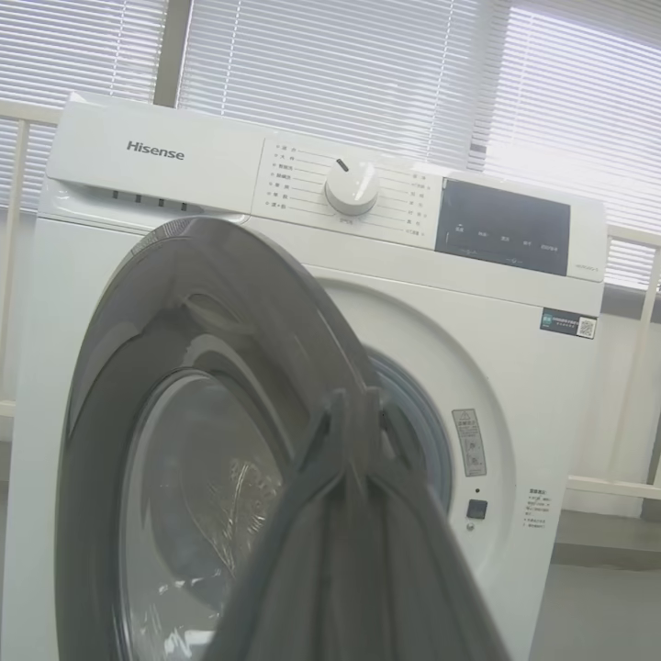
How wide is the control dial where the fingers would close on it? Round it. Tell me briefly.
Something like 5 cm.
Tell me the distance from the camera to the control dial. Round it. Tell me briefly.
Around 45 cm.
